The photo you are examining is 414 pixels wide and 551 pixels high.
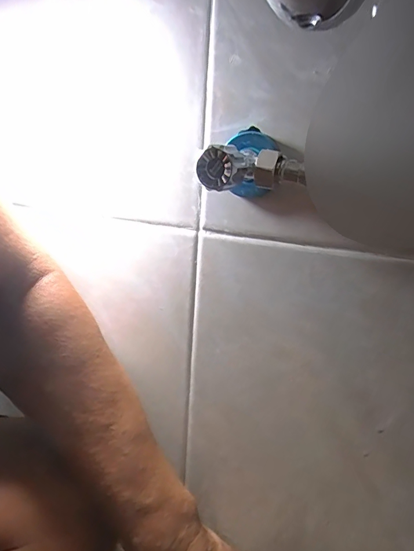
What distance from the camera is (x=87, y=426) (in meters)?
0.296

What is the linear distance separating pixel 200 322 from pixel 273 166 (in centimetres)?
14.3

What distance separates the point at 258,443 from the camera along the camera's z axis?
13.23 inches

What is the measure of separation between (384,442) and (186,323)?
0.568 ft

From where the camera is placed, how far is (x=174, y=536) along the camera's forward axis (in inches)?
11.57

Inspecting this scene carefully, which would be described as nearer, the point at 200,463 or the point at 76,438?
the point at 76,438

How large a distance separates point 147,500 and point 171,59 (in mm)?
327

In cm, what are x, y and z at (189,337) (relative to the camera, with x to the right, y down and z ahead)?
(-1.5, 5.3, 33.9)

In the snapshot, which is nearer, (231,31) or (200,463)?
(231,31)

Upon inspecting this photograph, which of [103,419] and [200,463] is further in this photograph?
[200,463]

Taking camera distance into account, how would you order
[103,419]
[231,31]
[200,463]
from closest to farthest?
[231,31], [103,419], [200,463]

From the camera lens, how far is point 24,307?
29.4 cm

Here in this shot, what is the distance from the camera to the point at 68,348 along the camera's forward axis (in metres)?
0.300

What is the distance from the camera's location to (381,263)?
26.5 centimetres

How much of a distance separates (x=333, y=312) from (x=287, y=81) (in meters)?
0.163

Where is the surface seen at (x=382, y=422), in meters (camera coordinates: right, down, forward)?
(0.126, 0.105, 0.285)

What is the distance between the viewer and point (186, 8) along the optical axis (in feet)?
0.917

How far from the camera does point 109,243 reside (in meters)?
0.351

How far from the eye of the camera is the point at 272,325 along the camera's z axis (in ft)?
1.001

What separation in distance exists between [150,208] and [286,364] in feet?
0.550

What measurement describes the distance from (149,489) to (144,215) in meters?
0.215

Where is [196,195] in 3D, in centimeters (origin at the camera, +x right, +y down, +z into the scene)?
(-0.8, -6.2, 30.7)

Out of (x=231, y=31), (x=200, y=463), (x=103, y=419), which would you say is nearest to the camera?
(x=231, y=31)
